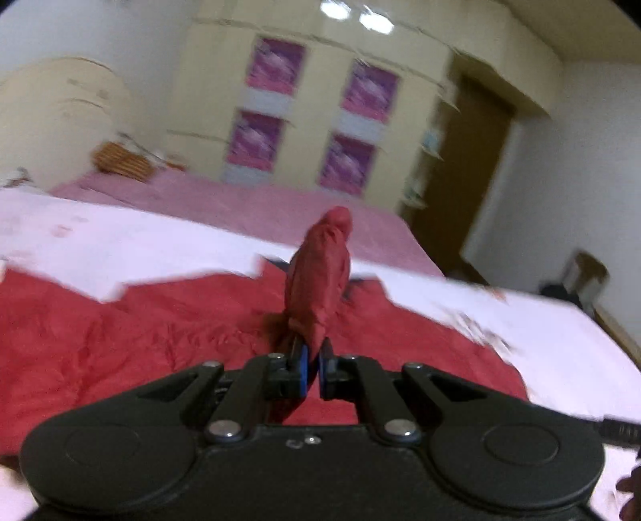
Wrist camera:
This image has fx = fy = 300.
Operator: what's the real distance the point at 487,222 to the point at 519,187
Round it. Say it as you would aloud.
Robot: fifty-seven centimetres
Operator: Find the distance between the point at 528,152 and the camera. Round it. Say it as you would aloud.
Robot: two hundred thirty centimetres
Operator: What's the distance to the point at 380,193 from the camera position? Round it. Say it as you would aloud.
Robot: two hundred thirty-five centimetres
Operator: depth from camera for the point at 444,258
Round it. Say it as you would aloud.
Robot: three hundred seven centimetres
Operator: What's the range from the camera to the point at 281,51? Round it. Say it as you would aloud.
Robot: one hundred seventy-eight centimetres
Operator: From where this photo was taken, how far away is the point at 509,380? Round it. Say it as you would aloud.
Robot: thirty centimetres
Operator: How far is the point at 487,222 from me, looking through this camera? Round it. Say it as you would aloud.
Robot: two hundred eighty-five centimetres
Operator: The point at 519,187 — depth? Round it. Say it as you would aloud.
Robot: two hundred forty-four centimetres
